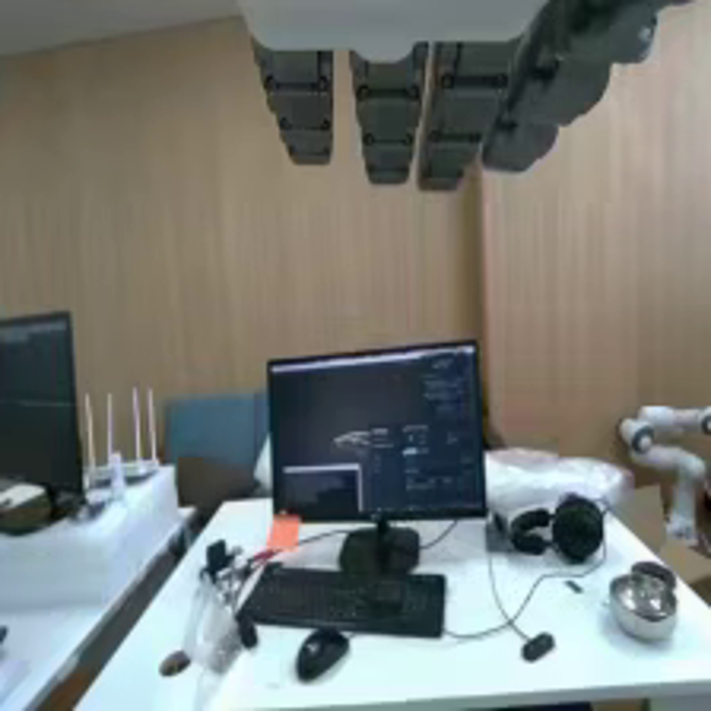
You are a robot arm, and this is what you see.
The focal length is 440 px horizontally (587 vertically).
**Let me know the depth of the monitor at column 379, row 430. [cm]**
109.8 centimeters

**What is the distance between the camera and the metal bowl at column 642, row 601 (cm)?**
80.6 centimeters

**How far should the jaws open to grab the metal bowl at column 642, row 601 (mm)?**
109 millimeters

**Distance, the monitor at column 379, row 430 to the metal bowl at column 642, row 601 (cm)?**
59.8 centimeters

